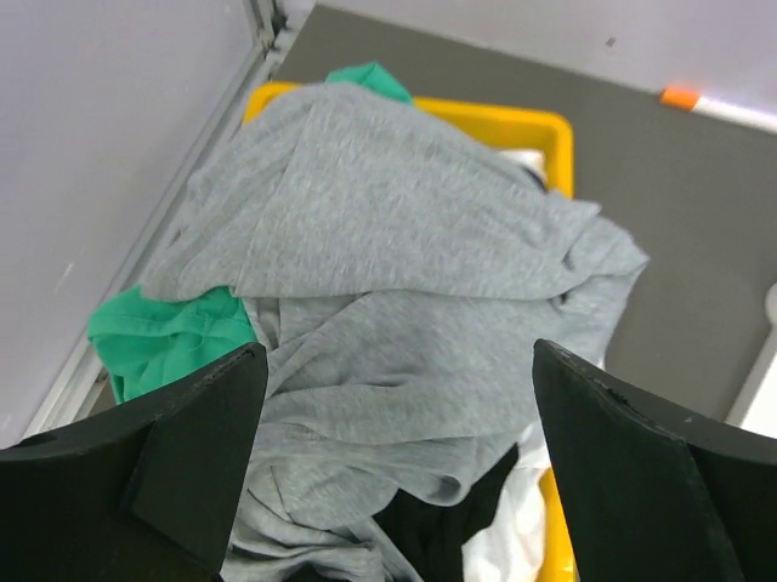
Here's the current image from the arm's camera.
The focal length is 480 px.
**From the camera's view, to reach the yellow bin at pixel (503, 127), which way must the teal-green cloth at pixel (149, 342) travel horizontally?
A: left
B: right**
B

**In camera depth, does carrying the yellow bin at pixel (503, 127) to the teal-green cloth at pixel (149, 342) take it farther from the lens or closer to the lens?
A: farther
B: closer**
B

